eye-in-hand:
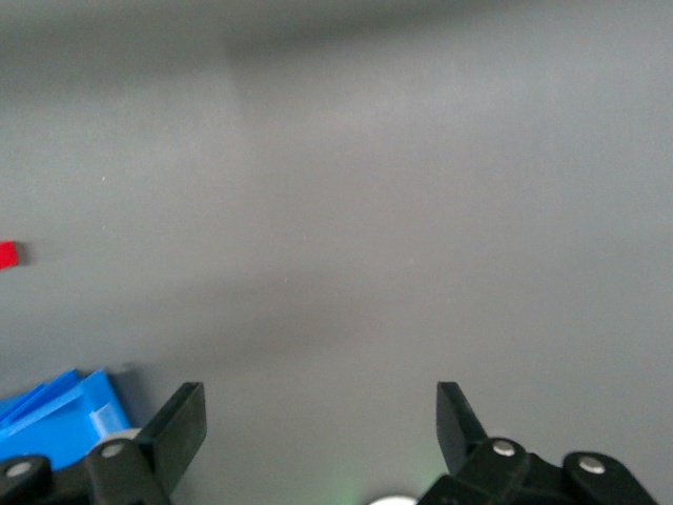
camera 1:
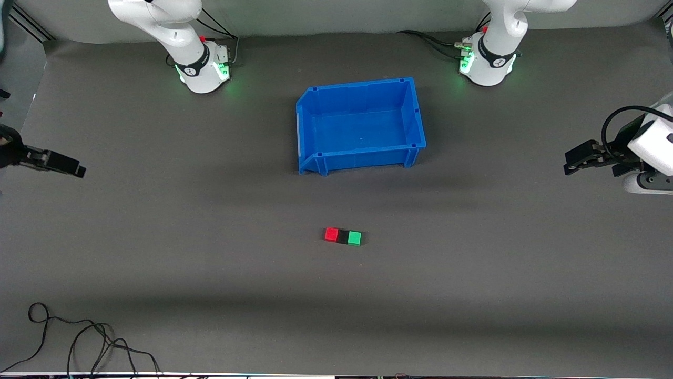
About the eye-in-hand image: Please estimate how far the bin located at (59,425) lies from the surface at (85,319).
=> 18.9 cm
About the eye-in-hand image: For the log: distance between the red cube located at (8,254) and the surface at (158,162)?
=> 26.3 cm
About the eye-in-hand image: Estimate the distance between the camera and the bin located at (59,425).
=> 64.9 cm
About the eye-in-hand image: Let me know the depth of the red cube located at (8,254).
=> 58.4 cm
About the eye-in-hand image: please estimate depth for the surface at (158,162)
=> 56.4 cm
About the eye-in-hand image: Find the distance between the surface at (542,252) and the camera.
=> 60.5 cm
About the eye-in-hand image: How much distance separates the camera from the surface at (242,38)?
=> 52.7 cm
